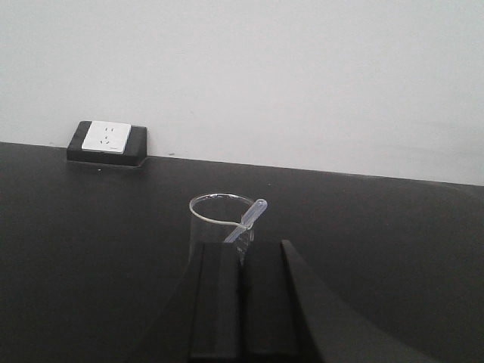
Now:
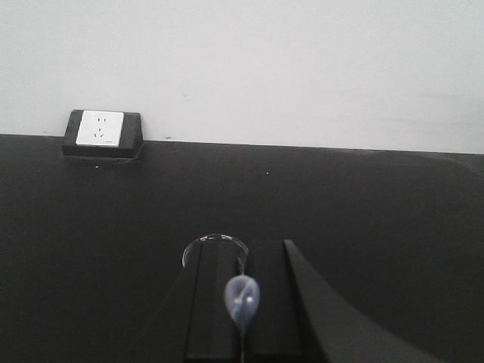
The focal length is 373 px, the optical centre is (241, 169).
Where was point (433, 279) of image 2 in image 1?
[443, 269]
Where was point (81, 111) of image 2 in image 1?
[89, 122]
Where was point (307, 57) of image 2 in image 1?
[309, 80]
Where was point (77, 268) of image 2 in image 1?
[72, 236]
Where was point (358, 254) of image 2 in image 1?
[364, 246]
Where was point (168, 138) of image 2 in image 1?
[171, 155]
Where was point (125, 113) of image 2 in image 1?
[132, 126]
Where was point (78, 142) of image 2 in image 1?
[83, 147]
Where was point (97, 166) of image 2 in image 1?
[101, 171]
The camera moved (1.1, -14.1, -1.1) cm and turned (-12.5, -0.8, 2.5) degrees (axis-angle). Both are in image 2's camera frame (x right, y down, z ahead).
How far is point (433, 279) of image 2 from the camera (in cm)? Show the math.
Match in image 1: (443, 269)
Lens distortion: small
With the camera's turn undone = (443, 269) rotated by (12.5, 0.8, -2.5) degrees = (446, 177)
Parallax in y = 177 - 279 = -102 px
Pixels from centre = 177 - 169 = 8 px
Depth = (focal length * move down - pixels from centre * move ahead) / parallax = (373 * (-14.1) - 8 * (-1.1)) / (-102) = (-5259.3 - (-8.8)) / (-102) = -5250.5 / (-102) = 51.5 cm
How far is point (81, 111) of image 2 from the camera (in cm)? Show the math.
Match in image 1: (89, 122)
Lens distortion: small
With the camera's turn undone = (89, 122) rotated by (12.5, 0.8, -2.5) degrees = (84, 43)
Parallax in y = 43 - 111 = -68 px
Pixels from centre = 43 - 169 = -126 px
Depth = (focal length * move down - pixels from centre * move ahead) / parallax = (373 * (-14.1) - (-126) * (-1.1)) / (-68) = (-5259.3 - 138.6) / (-68) = -5397.9 / (-68) = 79.4 cm
